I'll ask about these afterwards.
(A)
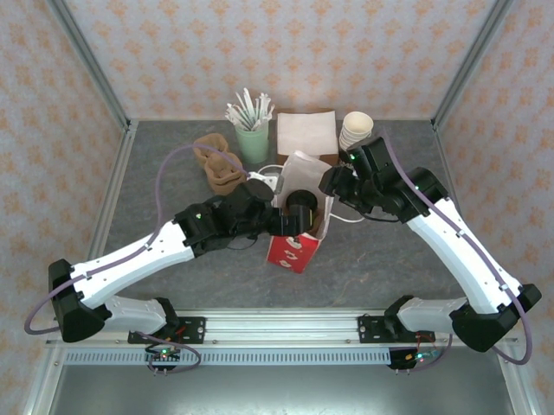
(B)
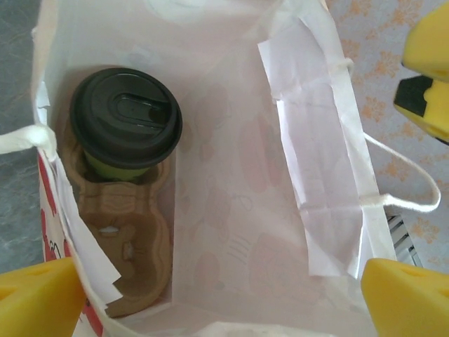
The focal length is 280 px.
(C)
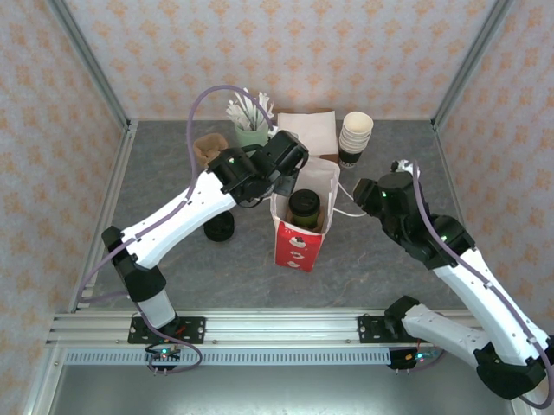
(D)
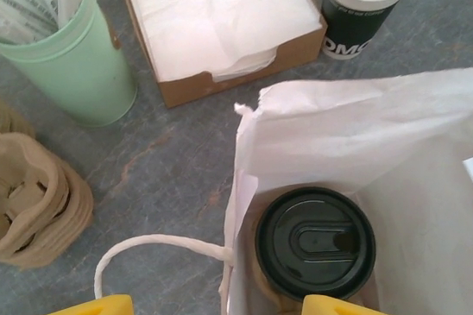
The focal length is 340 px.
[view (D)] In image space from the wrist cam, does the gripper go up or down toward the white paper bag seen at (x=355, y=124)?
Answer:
Move up in the image.
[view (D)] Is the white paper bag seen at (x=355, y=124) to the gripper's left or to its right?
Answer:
Right, I think.
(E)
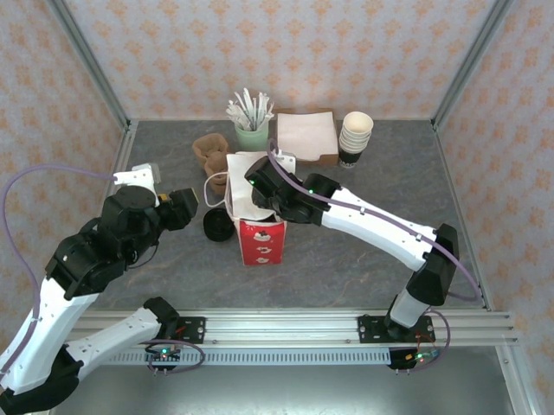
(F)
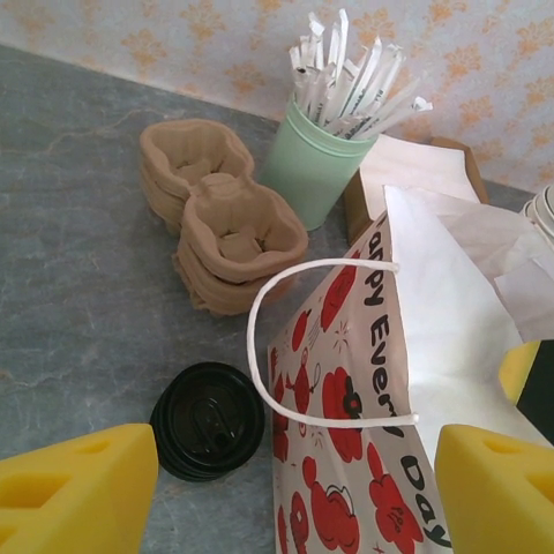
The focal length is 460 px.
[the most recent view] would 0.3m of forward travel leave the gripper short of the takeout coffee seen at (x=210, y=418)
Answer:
No
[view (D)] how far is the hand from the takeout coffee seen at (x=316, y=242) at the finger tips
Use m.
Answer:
About 0.171m.
